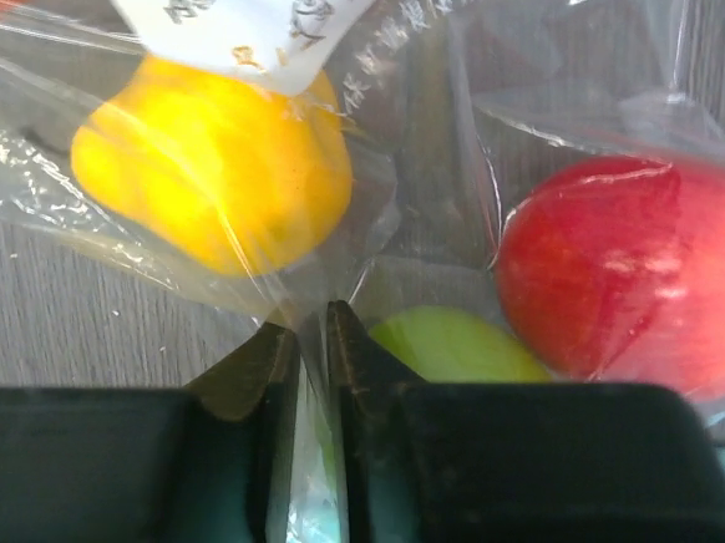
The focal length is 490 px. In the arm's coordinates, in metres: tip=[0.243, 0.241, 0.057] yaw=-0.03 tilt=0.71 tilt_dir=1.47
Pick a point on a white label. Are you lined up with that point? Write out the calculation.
White label: pixel (258, 14)
Going straight down, the gripper lands at: (308, 286)
Offset right in the image ≈ -0.014 m
Offset up in the image ≈ 0.077 m
Image right, in the arm's axes = (cos(yaw), sin(yaw)) = (cos(-0.03), sin(-0.03)) = (1.000, -0.030)
Image up, in the arm's axes = (-sin(yaw), cos(yaw)) = (0.030, 1.000)
Move = offset right × image right + offset up × image up = -0.014 × (1.000, -0.030) + 0.077 × (0.030, 1.000) = (-0.012, 0.077) m
New position = tip + move = (0.243, 0.241) + (-0.012, 0.077) = (0.231, 0.318) m
Distance to move = √((-0.012)² + 0.077²) = 0.078 m
Lined up (within 0.02 m)? 0.078 ≥ 0.02, so no
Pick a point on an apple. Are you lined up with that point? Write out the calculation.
Apple: pixel (609, 265)
Going straight down, the gripper lands at: (308, 286)
Offset right in the image ≈ 0.085 m
Offset up in the image ≈ 0.015 m
Image right, in the arm's axes = (cos(yaw), sin(yaw)) = (cos(-0.03), sin(-0.03)) = (1.000, -0.030)
Image up, in the arm's axes = (-sin(yaw), cos(yaw)) = (0.030, 1.000)
Move = offset right × image right + offset up × image up = 0.085 × (1.000, -0.030) + 0.015 × (0.030, 1.000) = (0.085, 0.012) m
New position = tip + move = (0.243, 0.241) + (0.085, 0.012) = (0.328, 0.253) m
Distance to move = √(0.085² + 0.012²) = 0.086 m
Lined up (within 0.02 m)? 0.086 ≥ 0.02, so no
